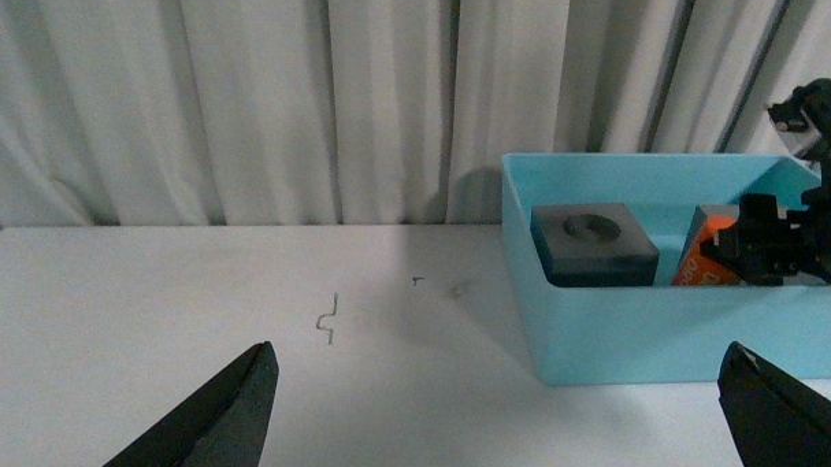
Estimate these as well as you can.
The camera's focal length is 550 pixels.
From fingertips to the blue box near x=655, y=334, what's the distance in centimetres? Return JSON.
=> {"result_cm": 34.3}
